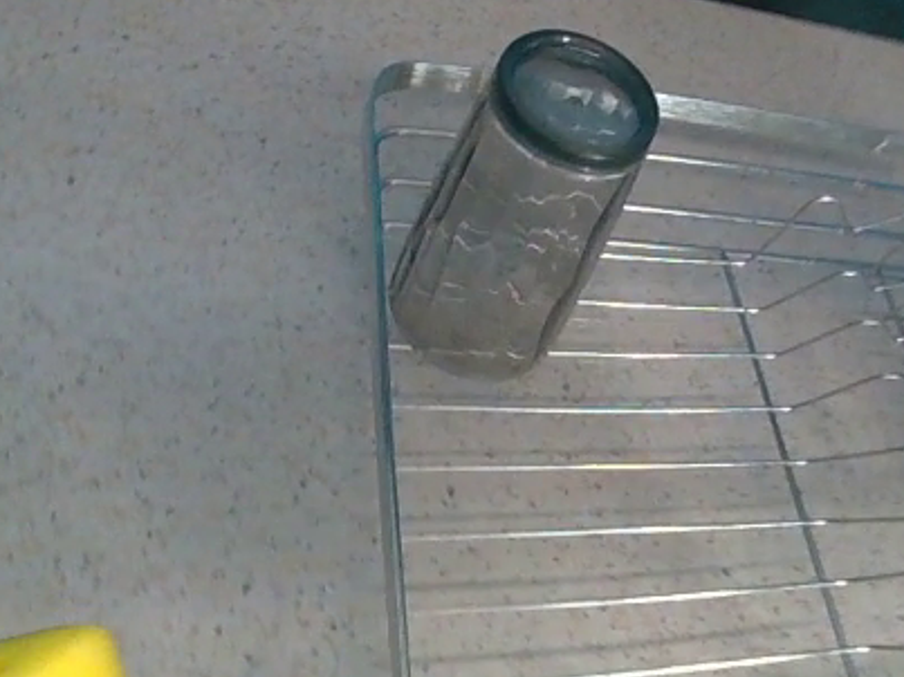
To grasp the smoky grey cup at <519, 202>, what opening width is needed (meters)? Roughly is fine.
0.07 meters wide.
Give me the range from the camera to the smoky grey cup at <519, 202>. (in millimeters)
About 310 millimeters.
